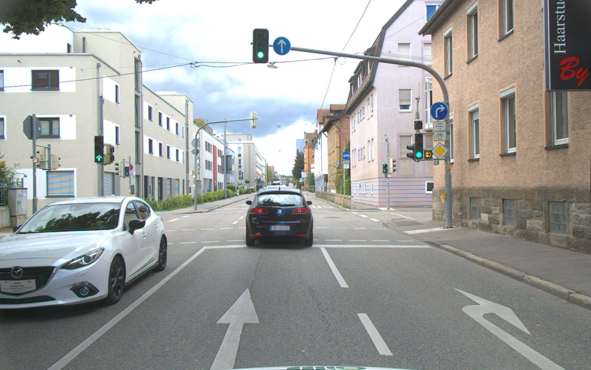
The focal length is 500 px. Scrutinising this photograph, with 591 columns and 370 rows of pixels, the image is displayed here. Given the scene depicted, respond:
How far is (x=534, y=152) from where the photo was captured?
39.1 ft

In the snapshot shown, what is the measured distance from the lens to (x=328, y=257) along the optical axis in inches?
422

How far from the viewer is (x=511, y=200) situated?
13.2 meters

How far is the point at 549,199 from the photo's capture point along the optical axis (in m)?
11.2

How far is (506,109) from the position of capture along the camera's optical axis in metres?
13.6

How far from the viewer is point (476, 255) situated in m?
10.5

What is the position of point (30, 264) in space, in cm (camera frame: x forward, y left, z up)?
(642, 349, -102)

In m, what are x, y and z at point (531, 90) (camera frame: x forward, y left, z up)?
(12.00, -5.57, 2.10)

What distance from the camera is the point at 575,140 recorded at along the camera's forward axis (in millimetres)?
10183

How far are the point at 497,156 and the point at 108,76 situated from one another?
28.3 m

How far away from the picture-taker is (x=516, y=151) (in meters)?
12.7

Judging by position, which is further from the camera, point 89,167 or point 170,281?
point 89,167

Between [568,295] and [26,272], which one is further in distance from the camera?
[568,295]

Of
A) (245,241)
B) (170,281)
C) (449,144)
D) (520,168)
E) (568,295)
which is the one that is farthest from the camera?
(449,144)

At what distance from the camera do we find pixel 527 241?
39.1 ft

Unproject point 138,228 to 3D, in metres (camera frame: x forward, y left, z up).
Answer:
(8.09, 2.62, -0.72)

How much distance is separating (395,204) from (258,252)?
21.7m

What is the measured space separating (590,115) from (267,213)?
710cm

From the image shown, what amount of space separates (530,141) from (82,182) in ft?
89.3

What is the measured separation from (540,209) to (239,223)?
11987mm

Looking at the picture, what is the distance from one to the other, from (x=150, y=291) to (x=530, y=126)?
9.50m

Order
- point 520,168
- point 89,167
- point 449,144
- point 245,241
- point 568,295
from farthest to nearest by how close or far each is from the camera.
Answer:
point 89,167 > point 449,144 > point 245,241 > point 520,168 > point 568,295

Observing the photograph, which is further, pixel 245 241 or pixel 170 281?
pixel 245 241
